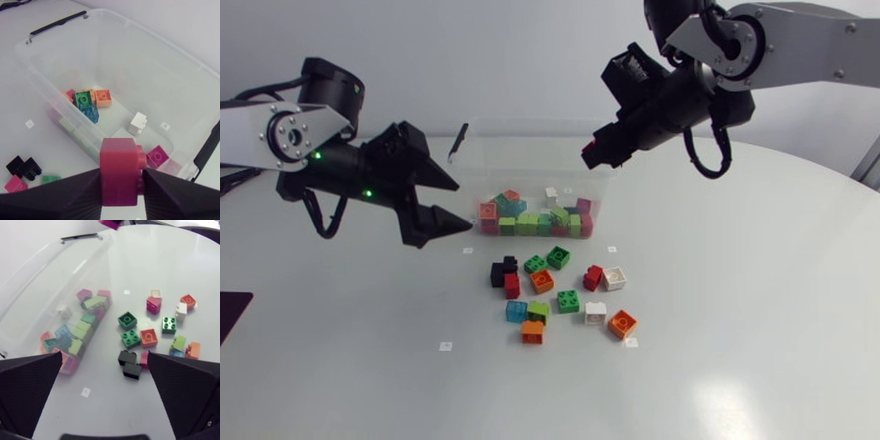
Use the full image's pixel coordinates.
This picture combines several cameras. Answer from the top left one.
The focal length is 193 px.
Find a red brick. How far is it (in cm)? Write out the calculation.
Location: (119, 173)
Edge pixels: (99, 172), (141, 172)
Span in pixels = 141 − 99 = 42 px
Physical span ≈ 2.2 cm
Distance = focal length × physical span / span in pixels = 193 × 2.2 / 42 = 10.1 cm
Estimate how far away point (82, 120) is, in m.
0.176
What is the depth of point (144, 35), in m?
0.287
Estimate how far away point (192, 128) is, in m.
0.315
